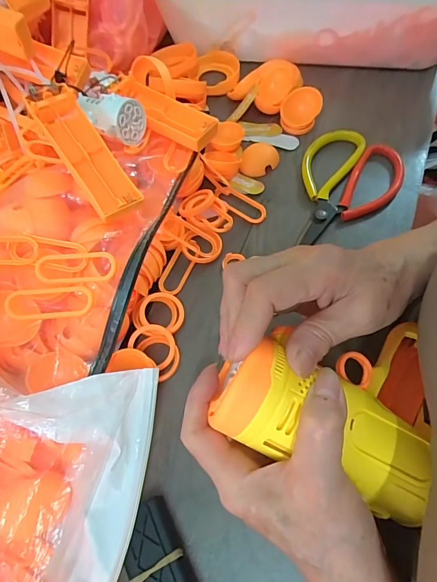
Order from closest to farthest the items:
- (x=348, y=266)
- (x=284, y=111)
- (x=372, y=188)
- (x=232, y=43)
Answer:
1. (x=348, y=266)
2. (x=372, y=188)
3. (x=284, y=111)
4. (x=232, y=43)

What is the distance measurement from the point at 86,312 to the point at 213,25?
13.41 inches

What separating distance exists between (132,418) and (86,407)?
28 mm

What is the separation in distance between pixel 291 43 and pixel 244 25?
0.174 feet

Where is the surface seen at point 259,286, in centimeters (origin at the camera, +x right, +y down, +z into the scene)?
(2.1, -0.2, 18.4)

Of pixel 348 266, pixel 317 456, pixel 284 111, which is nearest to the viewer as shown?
pixel 317 456

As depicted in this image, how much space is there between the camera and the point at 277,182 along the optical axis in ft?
1.150

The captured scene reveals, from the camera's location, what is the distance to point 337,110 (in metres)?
0.399

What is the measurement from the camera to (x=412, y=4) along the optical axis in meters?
0.328

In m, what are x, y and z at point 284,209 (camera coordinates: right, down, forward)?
(0.061, -0.075, 0.334)

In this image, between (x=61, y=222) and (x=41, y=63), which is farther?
(x=41, y=63)

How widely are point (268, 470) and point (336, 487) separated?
0.117ft

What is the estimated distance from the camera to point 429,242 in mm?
234

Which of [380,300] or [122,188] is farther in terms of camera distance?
[122,188]

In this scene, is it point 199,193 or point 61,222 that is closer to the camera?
point 61,222

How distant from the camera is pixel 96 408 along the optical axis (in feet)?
0.725

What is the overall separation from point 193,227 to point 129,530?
22.5cm

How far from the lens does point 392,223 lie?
321 mm

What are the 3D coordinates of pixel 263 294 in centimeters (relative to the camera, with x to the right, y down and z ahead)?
(2.3, 0.2, 18.4)

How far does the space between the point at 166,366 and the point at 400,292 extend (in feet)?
0.543

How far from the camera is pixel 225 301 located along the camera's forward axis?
0.205 m

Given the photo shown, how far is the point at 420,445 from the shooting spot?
19.4 centimetres

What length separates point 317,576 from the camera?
0.168 m
